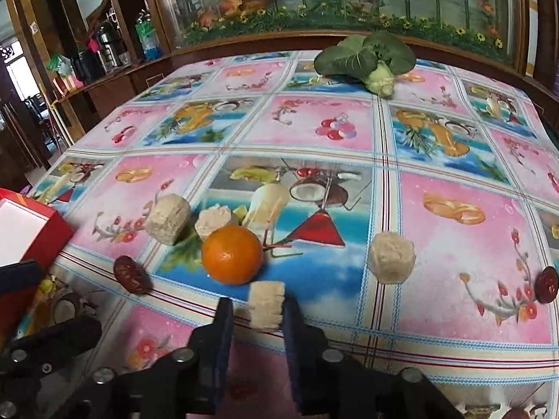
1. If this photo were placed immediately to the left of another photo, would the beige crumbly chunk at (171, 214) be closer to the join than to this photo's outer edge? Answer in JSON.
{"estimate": "no"}
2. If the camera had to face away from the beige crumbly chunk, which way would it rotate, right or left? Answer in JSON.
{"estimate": "right"}
